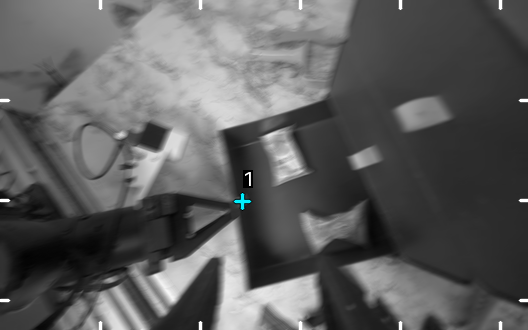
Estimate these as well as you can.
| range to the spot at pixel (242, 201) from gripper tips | 15.3 cm |
